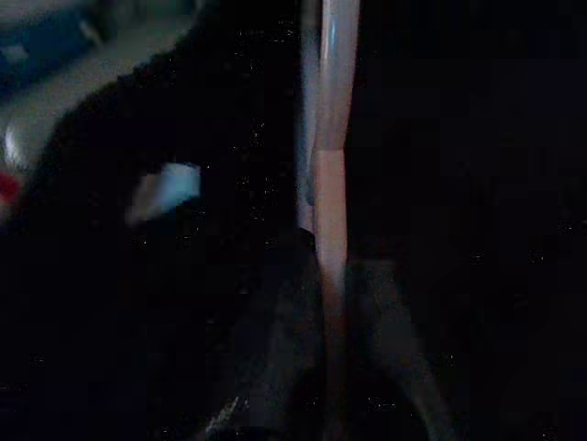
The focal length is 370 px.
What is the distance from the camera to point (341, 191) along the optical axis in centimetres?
9.3

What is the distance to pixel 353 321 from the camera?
69 mm

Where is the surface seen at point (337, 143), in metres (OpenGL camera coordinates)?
(0.012, 0.019, -0.096)

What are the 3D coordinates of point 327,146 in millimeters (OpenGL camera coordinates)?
(10, 18, -96)

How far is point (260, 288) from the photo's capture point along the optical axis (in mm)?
72

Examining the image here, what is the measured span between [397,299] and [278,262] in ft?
0.084

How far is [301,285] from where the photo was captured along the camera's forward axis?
0.072m

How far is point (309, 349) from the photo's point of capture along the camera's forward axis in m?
0.061

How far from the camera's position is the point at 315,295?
72mm

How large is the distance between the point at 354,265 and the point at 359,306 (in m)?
0.011

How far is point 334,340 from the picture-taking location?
7.7cm

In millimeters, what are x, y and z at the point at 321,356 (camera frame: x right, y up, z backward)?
(5, -24, -63)

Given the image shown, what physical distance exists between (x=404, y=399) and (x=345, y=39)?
7.3 centimetres

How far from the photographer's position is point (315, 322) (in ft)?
0.216

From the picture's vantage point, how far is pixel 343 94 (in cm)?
8.9
